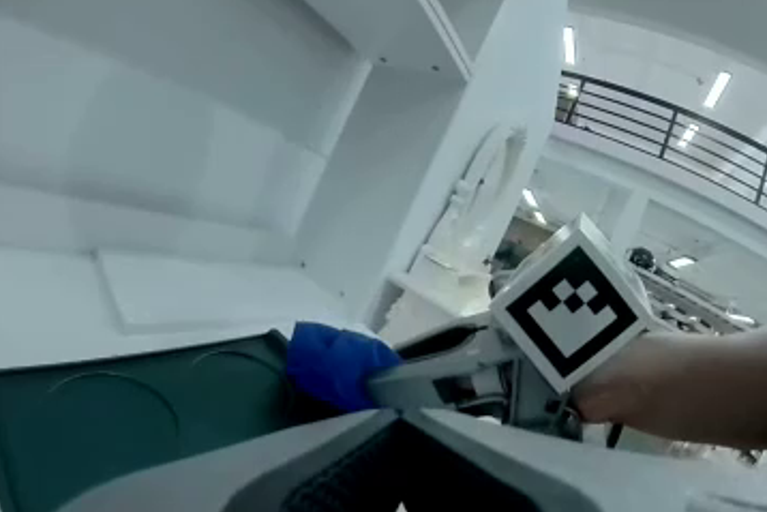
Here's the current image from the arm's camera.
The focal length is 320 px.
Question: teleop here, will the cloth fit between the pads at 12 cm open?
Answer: yes

